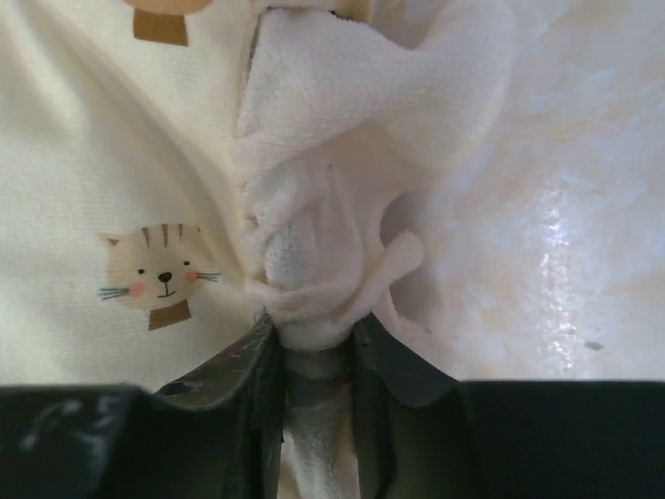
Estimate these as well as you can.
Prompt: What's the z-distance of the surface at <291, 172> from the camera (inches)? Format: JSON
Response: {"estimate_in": 4.9}

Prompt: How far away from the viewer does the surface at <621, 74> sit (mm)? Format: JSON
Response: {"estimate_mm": 160}

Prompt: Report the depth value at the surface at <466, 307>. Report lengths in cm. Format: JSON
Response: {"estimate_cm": 20.0}

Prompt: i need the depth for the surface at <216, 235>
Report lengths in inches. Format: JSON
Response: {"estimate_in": 6.9}

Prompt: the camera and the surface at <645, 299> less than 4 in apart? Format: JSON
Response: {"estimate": false}

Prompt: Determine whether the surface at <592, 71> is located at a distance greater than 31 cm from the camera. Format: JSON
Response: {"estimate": false}

